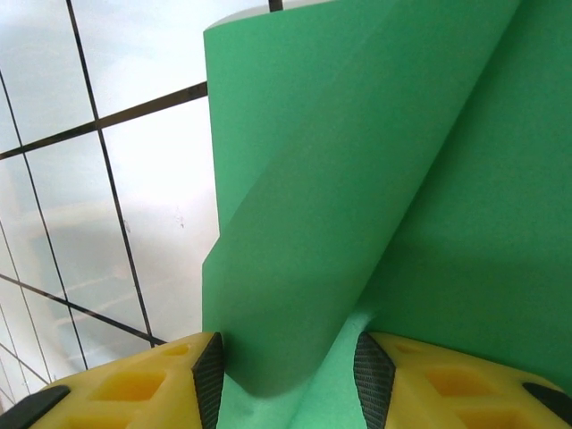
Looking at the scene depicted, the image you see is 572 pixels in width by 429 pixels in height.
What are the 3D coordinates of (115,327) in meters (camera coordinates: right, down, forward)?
(-0.092, 0.059, 0.190)

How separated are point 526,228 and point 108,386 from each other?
8.4cm

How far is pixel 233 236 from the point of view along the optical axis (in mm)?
96

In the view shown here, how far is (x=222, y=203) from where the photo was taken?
0.362 ft

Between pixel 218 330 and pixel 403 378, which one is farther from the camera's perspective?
pixel 218 330

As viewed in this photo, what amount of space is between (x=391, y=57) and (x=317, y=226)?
3.6cm

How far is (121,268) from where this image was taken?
16.7 cm

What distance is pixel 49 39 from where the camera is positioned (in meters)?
0.154

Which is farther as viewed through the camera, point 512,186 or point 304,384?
point 304,384

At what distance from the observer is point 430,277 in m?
0.077

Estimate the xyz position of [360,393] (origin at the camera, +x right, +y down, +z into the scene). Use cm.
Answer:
(2.1, 4.8, 9.6)

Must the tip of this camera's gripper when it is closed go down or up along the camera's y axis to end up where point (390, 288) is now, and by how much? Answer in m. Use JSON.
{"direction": "up", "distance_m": 0.018}

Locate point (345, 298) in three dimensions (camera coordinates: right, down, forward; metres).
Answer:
(0.014, 0.018, 0.080)

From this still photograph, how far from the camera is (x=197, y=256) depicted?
0.417ft

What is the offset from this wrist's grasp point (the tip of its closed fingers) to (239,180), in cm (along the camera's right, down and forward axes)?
(-1.6, -4.6, 1.1)

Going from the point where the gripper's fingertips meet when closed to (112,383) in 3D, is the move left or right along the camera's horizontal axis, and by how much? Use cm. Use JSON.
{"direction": "left", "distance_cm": 3.6}

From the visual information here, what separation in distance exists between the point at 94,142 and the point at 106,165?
0.012 metres

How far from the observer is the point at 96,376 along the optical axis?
0.222 feet

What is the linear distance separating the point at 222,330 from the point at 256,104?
62 millimetres

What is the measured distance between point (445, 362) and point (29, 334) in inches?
14.48

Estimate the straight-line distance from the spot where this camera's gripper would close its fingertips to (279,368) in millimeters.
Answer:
6

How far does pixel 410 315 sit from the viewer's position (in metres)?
0.082

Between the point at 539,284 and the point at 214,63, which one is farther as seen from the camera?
the point at 214,63

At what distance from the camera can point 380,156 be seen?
68mm

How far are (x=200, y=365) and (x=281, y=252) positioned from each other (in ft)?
0.100
